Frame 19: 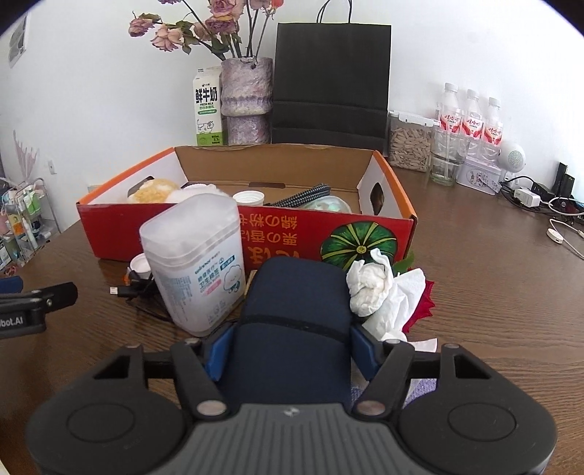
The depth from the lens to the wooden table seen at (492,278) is 0.244 meters.
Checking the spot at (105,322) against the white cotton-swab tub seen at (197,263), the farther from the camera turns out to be the spot at (105,322).
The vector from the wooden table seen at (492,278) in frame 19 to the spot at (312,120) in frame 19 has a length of 0.485 meters.
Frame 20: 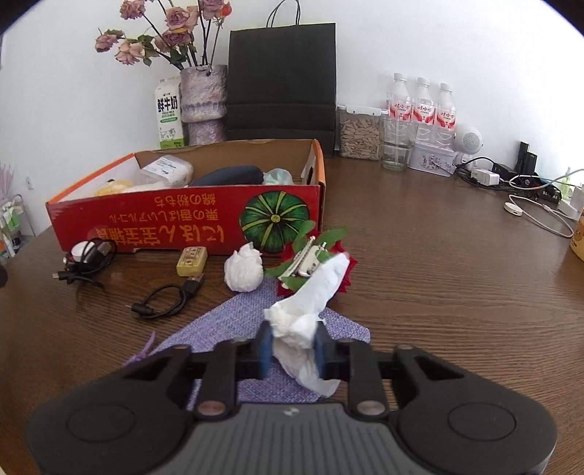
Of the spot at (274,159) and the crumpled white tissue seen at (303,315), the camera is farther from the spot at (274,159).
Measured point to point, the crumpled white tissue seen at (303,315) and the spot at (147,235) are 0.191 meters apart.
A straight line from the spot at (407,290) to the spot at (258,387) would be 0.147 meters long.
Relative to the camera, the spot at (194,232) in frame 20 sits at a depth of 0.239 meters.
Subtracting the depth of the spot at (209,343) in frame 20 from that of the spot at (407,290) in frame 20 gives 0.048 meters.
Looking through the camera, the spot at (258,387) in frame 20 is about 0.139 meters away.
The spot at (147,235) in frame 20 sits 0.242 meters from the camera.
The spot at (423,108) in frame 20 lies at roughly 0.533 meters from the camera.
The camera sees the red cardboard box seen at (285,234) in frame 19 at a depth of 0.206 meters.
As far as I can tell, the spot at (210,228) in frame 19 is 0.159 meters from the camera.
